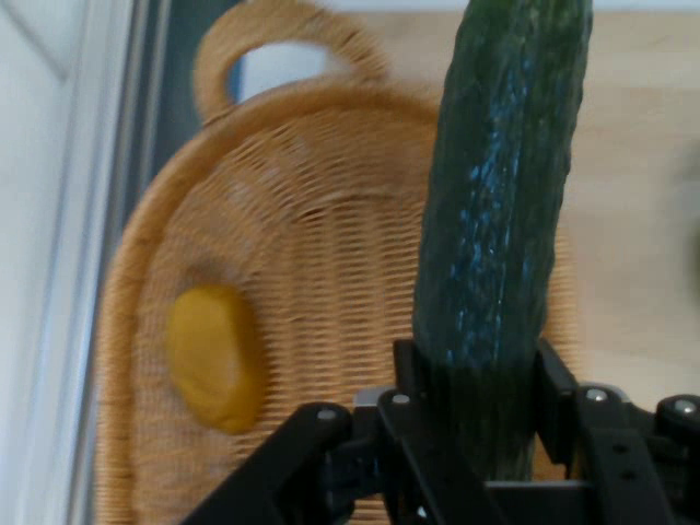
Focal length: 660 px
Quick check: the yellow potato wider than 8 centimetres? No.
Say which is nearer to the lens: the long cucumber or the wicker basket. The long cucumber.
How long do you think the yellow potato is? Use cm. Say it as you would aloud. Nine centimetres.
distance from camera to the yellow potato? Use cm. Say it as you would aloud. Thirty-eight centimetres.
